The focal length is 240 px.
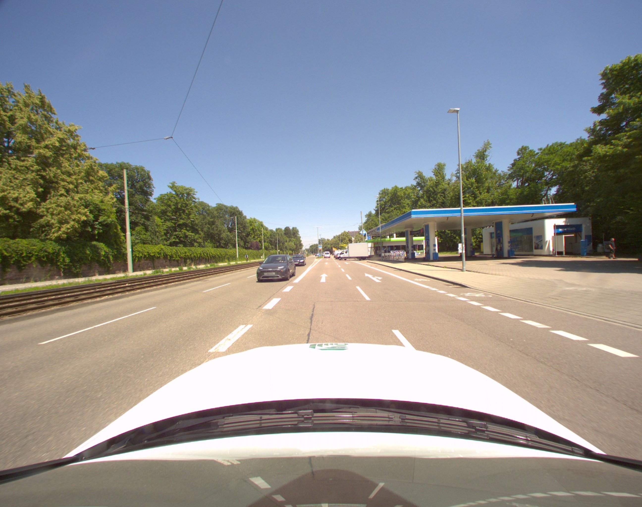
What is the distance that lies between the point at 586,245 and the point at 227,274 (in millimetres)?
40911

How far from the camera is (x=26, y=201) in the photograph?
16651mm

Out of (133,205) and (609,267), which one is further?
(133,205)

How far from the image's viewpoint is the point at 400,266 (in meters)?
22.5

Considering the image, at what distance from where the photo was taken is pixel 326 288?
33.0ft

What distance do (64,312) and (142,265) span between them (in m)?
23.8

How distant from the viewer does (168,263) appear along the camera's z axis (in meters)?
31.9

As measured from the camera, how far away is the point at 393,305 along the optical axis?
6.89 meters

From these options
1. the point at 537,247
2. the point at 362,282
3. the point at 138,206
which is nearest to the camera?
the point at 362,282

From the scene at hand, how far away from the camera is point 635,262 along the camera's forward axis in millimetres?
17573

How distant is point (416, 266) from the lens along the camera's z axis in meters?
21.3

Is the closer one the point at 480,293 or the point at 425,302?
the point at 425,302

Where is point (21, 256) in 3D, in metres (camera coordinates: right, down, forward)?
(-20.46, 0.29, 16.17)

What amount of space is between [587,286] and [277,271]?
41.3ft

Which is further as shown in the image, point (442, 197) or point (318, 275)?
point (442, 197)

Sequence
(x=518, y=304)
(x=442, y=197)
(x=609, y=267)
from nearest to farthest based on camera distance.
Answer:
1. (x=518, y=304)
2. (x=609, y=267)
3. (x=442, y=197)

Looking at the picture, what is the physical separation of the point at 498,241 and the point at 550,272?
2014cm

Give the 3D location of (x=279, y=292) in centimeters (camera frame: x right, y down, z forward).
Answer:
(-181, 154, 935)

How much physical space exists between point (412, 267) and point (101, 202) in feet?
97.7

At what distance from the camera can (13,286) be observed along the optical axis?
48.5 ft

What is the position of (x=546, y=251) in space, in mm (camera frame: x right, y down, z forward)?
(27044, -65, 29464)

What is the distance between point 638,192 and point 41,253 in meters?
38.6

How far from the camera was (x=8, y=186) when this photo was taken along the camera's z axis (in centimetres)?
1650
